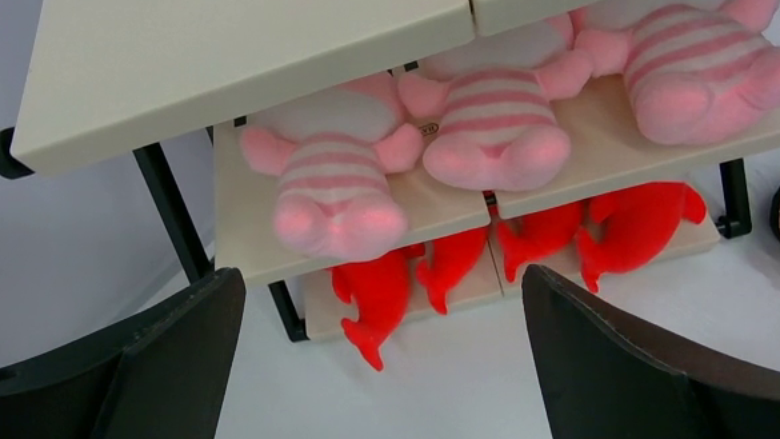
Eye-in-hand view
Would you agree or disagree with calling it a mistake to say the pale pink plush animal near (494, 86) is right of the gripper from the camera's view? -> disagree
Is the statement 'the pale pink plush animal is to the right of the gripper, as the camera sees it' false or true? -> true
